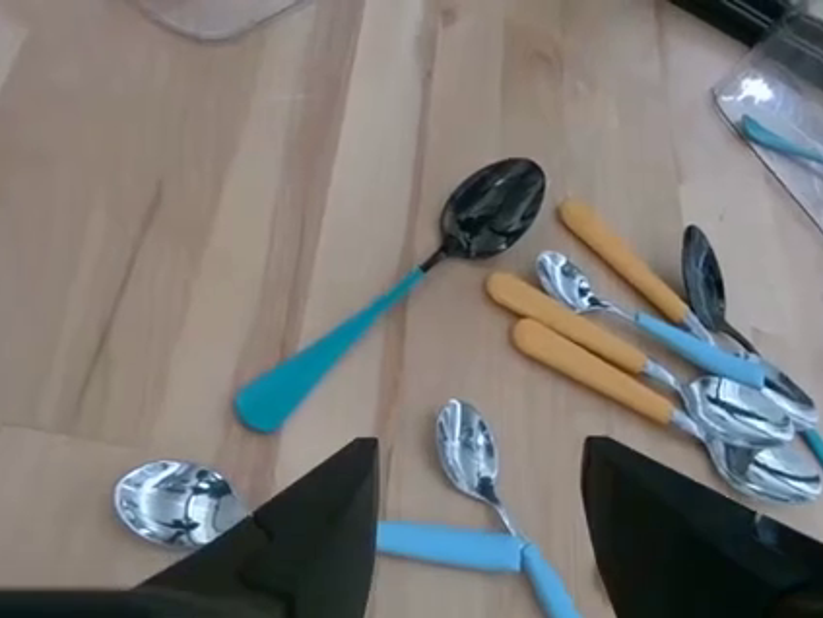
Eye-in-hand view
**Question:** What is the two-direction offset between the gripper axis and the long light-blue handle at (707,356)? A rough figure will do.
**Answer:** 154 millimeters right, 71 millimeters down.

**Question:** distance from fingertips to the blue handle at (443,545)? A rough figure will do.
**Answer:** 152 millimeters.

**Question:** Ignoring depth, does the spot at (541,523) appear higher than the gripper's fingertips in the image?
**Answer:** No.

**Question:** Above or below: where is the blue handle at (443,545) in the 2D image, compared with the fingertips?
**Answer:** Below.

